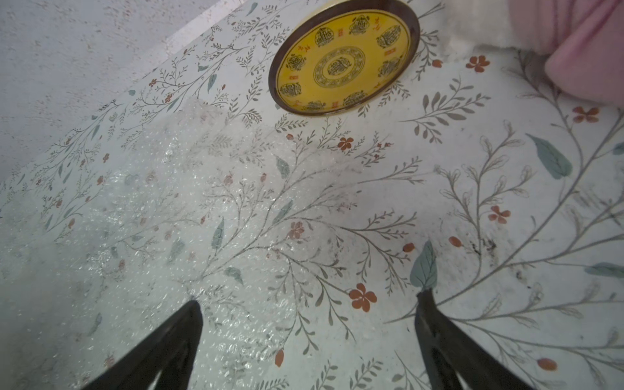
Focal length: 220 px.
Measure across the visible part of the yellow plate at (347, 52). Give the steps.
Actual size ≈ 15.2 cm
Opposite edges: (271, 93), (416, 17)
Size in the image = √((416 - 271)² + (93 - 17)²) = 164 px
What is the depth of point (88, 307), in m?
0.272
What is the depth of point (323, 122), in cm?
23.2
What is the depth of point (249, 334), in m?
0.188
